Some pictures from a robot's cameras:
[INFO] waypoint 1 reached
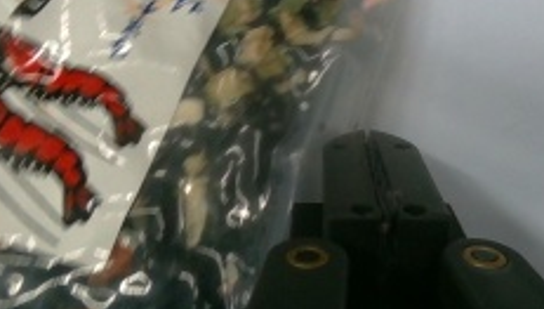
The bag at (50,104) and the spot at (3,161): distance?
17 mm.

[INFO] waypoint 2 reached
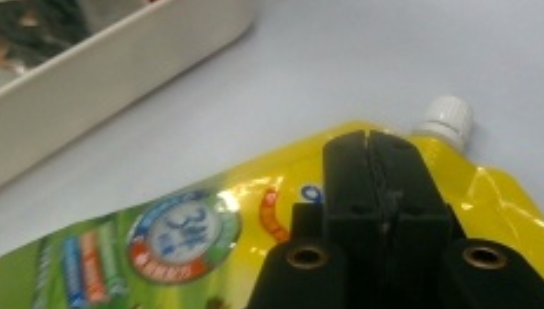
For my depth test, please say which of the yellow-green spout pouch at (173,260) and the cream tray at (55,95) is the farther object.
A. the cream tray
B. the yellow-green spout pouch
A. the cream tray

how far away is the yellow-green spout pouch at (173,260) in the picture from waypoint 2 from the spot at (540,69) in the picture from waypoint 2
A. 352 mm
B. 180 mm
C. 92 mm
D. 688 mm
B. 180 mm

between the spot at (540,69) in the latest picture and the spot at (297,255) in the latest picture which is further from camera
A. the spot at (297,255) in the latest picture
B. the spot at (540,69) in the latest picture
B. the spot at (540,69) in the latest picture

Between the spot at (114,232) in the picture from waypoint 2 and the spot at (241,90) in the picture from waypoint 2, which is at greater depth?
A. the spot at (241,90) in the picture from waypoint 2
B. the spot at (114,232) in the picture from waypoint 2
A. the spot at (241,90) in the picture from waypoint 2

